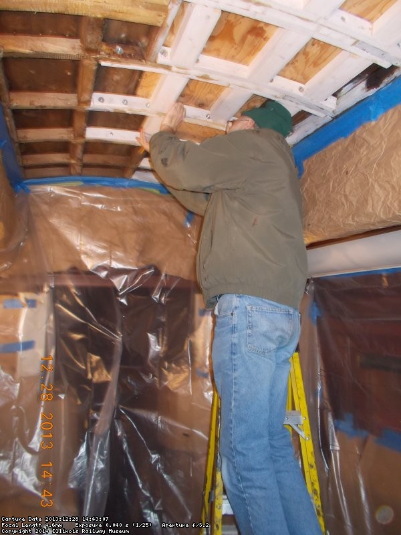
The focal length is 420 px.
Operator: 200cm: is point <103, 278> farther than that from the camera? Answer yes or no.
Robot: yes
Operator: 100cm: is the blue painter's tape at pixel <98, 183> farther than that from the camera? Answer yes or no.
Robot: yes
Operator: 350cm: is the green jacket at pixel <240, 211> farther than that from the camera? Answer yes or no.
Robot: no
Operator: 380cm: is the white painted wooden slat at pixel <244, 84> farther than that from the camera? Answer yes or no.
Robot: no
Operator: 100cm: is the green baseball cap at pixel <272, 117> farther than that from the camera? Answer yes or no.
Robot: yes
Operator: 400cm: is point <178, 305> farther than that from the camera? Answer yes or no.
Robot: no
